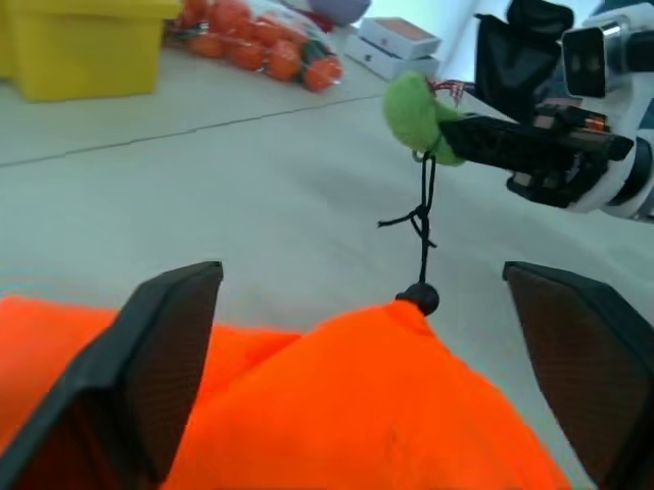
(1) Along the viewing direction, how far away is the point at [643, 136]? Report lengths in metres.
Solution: That's 0.264 m.
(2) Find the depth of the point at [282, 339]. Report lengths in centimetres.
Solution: 16.9 cm or so.
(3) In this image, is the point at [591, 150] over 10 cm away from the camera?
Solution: yes
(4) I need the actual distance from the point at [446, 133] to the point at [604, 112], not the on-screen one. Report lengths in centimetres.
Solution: Estimated: 10.9 cm.
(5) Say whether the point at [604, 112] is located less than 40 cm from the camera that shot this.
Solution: yes
